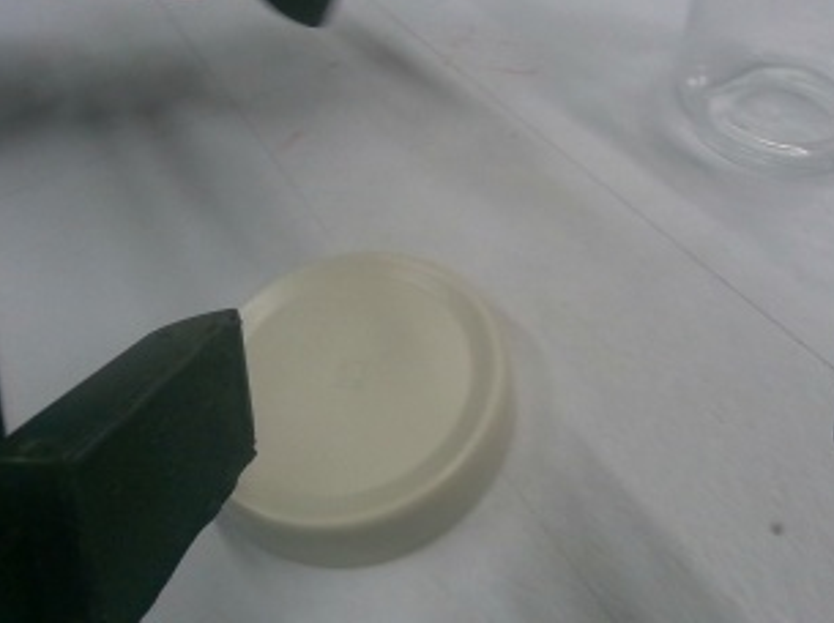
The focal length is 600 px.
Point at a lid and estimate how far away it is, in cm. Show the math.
Pixel: (367, 405)
Opposite edges: (368, 563), (382, 254)
Apparent size = sqrt((382 - 368)^2 + (563 - 254)^2) = 309 px
Real size: about 8.2 cm
Depth = focal length * real size / apparent size = 600 * 8.2 / 309 = 15.9 cm
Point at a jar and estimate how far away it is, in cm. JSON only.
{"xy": [799, 77], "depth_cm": 25.1}
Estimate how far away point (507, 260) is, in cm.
19.7
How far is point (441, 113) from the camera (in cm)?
24.9
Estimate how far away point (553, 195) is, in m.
0.215
